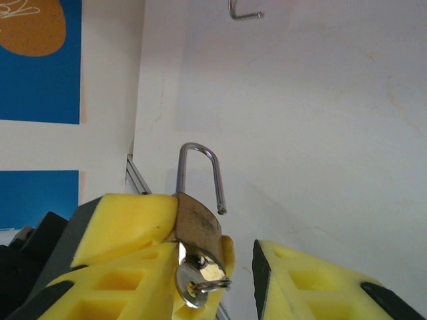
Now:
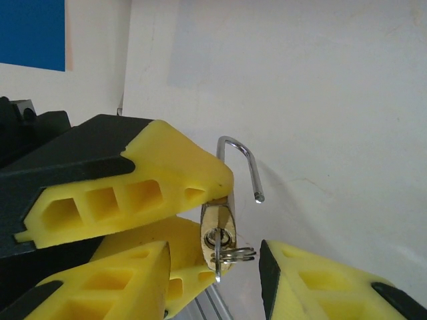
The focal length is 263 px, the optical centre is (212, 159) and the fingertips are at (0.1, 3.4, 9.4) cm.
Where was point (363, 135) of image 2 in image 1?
[363, 190]
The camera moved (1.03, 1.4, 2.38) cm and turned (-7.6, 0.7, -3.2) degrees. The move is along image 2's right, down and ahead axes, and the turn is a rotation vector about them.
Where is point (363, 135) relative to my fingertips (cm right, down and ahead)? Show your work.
Same point in image 1: (363, 190)
Lens distortion: small
Without the rotation = (363, 190) rotated by (7.6, -0.7, 3.2) degrees = (356, 163)
Parallax in y = 163 − 135 = 28 px
Pixels from centre = 163 − 159 = 4 px
Depth = (focal length × move down − pixels from centre × move ahead) / parallax = (263 × 1.4 − 4 × 2.38) / 28 = (368.2 − 9.52) / 28 = 358.68 / 28 = 12.8 cm
Right of the camera = (x − centre x) × depth / focal length = (363 − 212) × 12.8 / 263 = 7.3 cm
Down from the camera = (y − centre y) × depth / focal length = (135 − 159) × 12.8 / 263 = -1.2 cm
Offset = (right, down, depth) − fingertips = (7.3, -1.2, 12.8) − (0.1, 3.4, 9.4) = (7.2, -4.6, 3.4) cm
Between the fingers? no
